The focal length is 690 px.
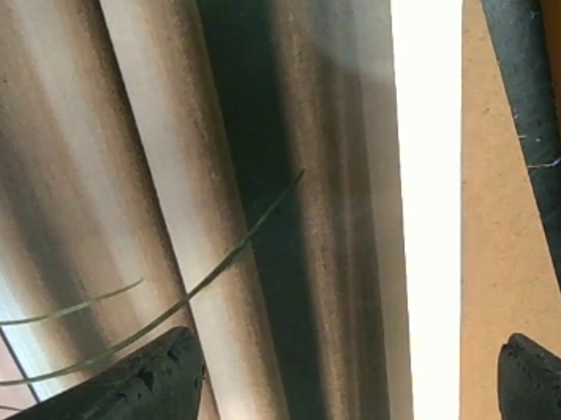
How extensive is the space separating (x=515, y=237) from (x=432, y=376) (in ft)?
0.189

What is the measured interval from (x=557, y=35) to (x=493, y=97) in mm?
22

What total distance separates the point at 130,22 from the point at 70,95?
0.071 feet

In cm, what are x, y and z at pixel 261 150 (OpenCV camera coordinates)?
(-0.4, -1.5, 17.4)

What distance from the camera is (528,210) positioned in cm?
19.7

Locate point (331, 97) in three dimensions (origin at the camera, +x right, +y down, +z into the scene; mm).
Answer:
(13, -27, 170)

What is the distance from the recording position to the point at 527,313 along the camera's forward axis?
21.7 cm

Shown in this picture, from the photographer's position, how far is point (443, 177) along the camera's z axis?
7.31 inches

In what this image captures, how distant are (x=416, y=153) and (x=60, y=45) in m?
0.089

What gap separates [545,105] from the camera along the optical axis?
18.4cm

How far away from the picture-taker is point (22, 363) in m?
0.198

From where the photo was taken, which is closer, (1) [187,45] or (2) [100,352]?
(1) [187,45]

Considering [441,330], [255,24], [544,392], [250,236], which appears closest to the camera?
[544,392]

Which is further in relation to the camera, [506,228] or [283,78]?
[506,228]

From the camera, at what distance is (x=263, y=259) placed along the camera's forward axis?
191 millimetres

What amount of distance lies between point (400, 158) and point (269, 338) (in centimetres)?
6.8

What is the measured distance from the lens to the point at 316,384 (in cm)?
21.9

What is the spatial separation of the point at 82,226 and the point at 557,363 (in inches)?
4.71

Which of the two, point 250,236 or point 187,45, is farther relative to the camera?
point 250,236

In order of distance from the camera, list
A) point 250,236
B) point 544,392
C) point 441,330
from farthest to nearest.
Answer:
point 441,330
point 250,236
point 544,392

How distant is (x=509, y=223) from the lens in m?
0.198

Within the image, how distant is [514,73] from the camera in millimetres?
177

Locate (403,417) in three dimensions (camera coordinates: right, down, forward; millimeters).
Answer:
(44, 73, 234)
